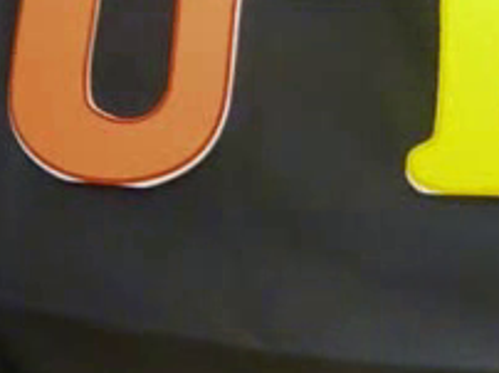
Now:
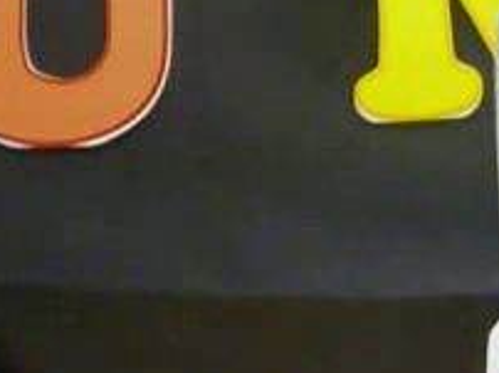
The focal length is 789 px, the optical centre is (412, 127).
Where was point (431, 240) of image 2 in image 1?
[463, 312]
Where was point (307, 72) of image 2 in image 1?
[362, 137]
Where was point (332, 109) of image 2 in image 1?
[382, 176]
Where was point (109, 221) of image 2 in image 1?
[149, 261]
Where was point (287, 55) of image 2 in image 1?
[344, 117]
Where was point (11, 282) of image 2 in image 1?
[43, 311]
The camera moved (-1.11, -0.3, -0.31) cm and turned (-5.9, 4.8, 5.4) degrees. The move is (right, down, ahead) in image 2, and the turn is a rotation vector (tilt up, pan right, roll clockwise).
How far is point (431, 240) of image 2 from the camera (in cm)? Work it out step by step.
In image 1: (463, 312)
Lens distortion: too large to triangulate
Depth by eye ≈ 64.8 cm
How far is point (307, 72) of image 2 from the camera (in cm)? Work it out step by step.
In image 1: (362, 137)
Lens distortion: too large to triangulate
Depth by eye ≈ 66.5 cm
